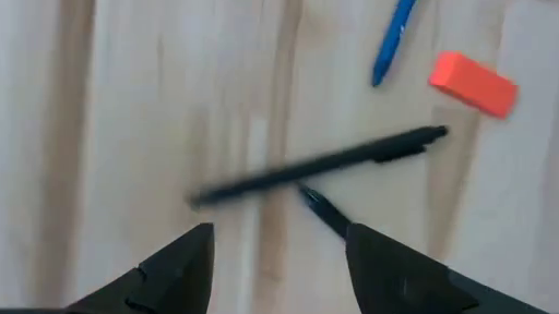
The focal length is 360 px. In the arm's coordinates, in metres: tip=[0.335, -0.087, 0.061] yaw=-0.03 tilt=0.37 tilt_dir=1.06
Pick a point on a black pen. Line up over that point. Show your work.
Black pen: pixel (401, 145)
Where the gripper would land: (249, 212)
Error right in the image ≈ 0.083 m
Error up in the image ≈ 0.036 m
Image right, in the arm's axes = (cos(yaw), sin(yaw)) = (cos(-0.03), sin(-0.03)) = (1.000, -0.030)
Image up, in the arm's axes = (-sin(yaw), cos(yaw)) = (0.030, 1.000)
Move = error right × image right + error up × image up = 0.083 × (1.000, -0.030) + 0.036 × (0.030, 1.000) = (0.084, 0.034) m
Goal = tip + move = (0.335, -0.087) + (0.084, 0.034) = (0.419, -0.053) m
Length of the move = √(0.084² + 0.034²) = 0.091 m
Lined up already (within 0.02 m)? 0.091 ≥ 0.02, so no
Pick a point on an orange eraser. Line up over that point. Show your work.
Orange eraser: pixel (462, 77)
Where the gripper would land: (249, 212)
Error right in the image ≈ 0.119 m
Error up in the image ≈ 0.074 m
Image right, in the arm's axes = (cos(yaw), sin(yaw)) = (cos(-0.03), sin(-0.03)) = (1.000, -0.030)
Image up, in the arm's axes = (-sin(yaw), cos(yaw)) = (0.030, 1.000)
Move = error right × image right + error up × image up = 0.119 × (1.000, -0.030) + 0.074 × (0.030, 1.000) = (0.121, 0.070) m
Goal = tip + move = (0.335, -0.087) + (0.121, 0.070) = (0.456, -0.017) m
Length of the move = √(0.121² + 0.070²) = 0.140 m
Lined up already (within 0.02 m)? 0.140 ≥ 0.02, so no
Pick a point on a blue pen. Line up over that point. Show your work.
Blue pen: pixel (391, 35)
Where the gripper would land: (249, 212)
Error right in the image ≈ 0.076 m
Error up in the image ≈ 0.094 m
Image right, in the arm's axes = (cos(yaw), sin(yaw)) = (cos(-0.03), sin(-0.03)) = (1.000, -0.030)
Image up, in the arm's axes = (-sin(yaw), cos(yaw)) = (0.030, 1.000)
Move = error right × image right + error up × image up = 0.076 × (1.000, -0.030) + 0.094 × (0.030, 1.000) = (0.079, 0.092) m
Goal = tip + move = (0.335, -0.087) + (0.079, 0.092) = (0.414, 0.005) m
Length of the move = √(0.079² + 0.092²) = 0.121 m
Lined up already (within 0.02 m)? 0.121 ≥ 0.02, so no
